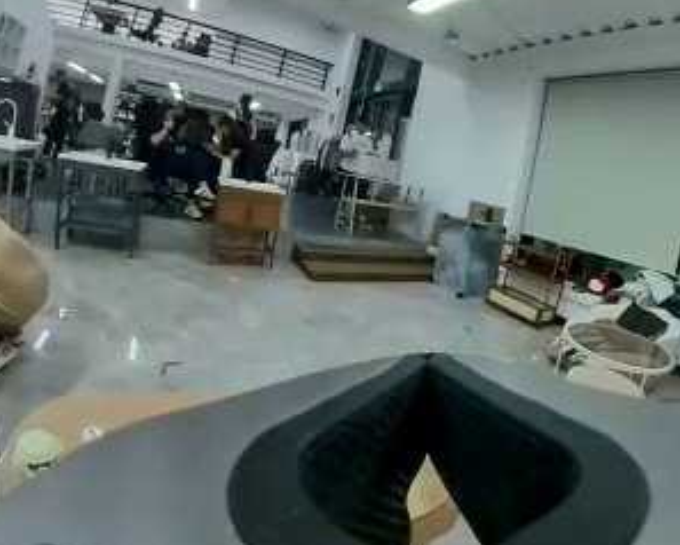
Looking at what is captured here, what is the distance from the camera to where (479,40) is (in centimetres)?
314.8

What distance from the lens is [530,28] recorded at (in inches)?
99.12

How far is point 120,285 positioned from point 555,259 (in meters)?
3.59

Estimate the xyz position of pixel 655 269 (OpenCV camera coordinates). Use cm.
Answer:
(266.4, 11.7, 223.4)

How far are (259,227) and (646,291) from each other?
11.222 feet

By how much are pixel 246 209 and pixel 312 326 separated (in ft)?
4.44

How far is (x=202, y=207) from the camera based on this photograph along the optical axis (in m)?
3.60

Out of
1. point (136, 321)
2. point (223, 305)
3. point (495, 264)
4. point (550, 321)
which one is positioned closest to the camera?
point (136, 321)

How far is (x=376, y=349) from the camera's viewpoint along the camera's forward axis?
2.27 m

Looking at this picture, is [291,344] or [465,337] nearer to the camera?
[291,344]

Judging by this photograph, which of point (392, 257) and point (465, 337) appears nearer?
point (465, 337)

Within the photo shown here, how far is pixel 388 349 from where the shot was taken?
2.28m

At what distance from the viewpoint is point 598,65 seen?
2267 millimetres

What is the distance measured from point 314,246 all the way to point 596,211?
2.92 m

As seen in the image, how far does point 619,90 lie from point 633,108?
0.26 metres

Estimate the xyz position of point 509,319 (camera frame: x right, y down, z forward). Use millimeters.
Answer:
(1536, 490, 2995)

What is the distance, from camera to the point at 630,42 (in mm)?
1912

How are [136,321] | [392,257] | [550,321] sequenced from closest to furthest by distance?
[136,321]
[550,321]
[392,257]

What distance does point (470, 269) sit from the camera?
3.38m

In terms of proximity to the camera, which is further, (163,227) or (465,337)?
(163,227)

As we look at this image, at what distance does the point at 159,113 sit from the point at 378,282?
9.486 feet

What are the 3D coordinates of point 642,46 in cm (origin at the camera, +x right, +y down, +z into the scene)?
(260.5, -188.9, 184.0)

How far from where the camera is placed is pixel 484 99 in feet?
12.01
